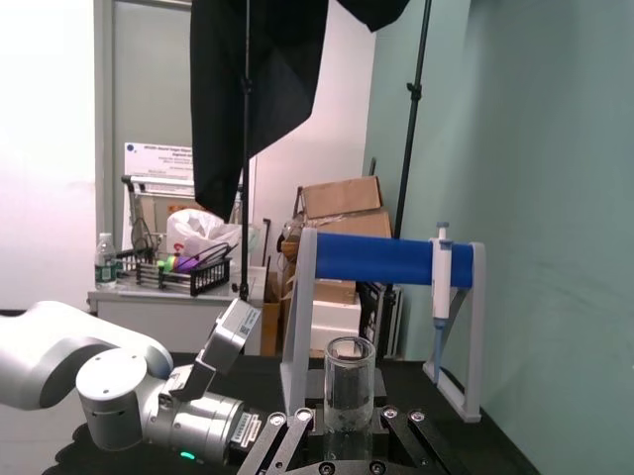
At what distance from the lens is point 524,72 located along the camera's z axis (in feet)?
3.397

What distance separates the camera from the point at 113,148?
2.616m

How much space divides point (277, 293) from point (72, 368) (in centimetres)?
208.8

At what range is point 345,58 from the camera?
103.73 inches

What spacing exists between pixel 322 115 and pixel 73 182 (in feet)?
5.683

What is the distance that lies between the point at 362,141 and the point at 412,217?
1158 millimetres

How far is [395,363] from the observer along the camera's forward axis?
0.784 m

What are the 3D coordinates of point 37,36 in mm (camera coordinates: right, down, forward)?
(-1767, -1296, 2410)

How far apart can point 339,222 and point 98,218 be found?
1.798 metres

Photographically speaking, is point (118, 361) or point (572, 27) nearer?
point (118, 361)

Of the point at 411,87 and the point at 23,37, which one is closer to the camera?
the point at 411,87

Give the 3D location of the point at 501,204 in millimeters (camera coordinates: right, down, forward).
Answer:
(511, -112, 1097)

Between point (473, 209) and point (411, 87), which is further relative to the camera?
point (473, 209)

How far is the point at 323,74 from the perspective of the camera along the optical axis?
2.638m

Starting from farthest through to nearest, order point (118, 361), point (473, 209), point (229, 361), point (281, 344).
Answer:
point (281, 344) → point (473, 209) → point (118, 361) → point (229, 361)

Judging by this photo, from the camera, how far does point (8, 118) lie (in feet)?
8.078

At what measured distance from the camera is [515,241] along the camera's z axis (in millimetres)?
1027

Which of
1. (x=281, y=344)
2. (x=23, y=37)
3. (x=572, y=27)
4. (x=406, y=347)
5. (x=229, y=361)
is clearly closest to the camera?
(x=229, y=361)

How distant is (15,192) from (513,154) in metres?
2.941

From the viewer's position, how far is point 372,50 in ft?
8.673

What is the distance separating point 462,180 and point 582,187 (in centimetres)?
52.8

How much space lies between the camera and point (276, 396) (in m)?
0.632

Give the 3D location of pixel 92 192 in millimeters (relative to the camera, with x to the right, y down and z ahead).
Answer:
(-1542, -347, 2616)
